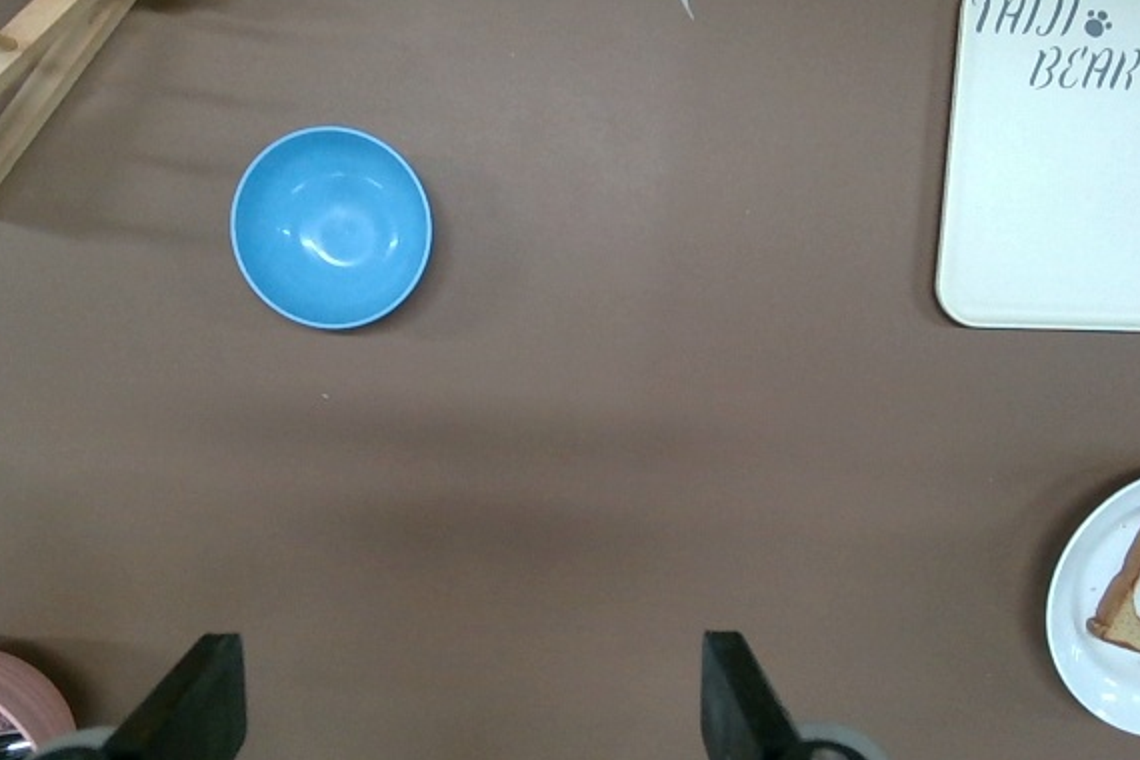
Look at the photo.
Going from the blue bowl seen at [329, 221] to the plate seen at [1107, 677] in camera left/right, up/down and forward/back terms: 60.2 cm right, 35.2 cm down and 5.6 cm forward.
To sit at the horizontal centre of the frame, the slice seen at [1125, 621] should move left.
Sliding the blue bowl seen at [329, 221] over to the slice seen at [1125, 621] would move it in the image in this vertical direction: down.
